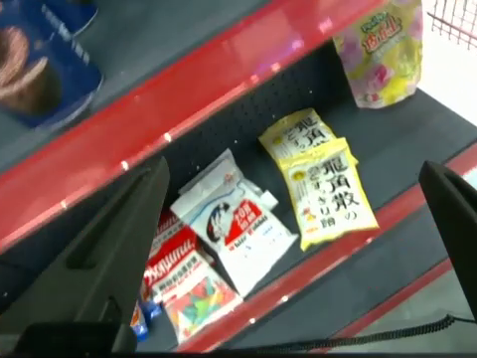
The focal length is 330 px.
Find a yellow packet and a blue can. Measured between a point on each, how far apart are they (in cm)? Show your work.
Yellow packet: at (333, 209), depth ≈ 55.8 cm
Blue can: at (39, 80), depth ≈ 19.2 cm
Offset across the image ≈ 26.3 cm
Depth offset = 55.8 - 19.2 = 36.6 cm
Straight-line distance = sqrt(offset across the image^2 + depth offset^2) = sqrt(26.3^2 + 36.6^2) = 45.1 cm
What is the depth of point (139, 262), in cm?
9.8
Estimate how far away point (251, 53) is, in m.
0.225
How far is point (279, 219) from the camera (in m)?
0.598
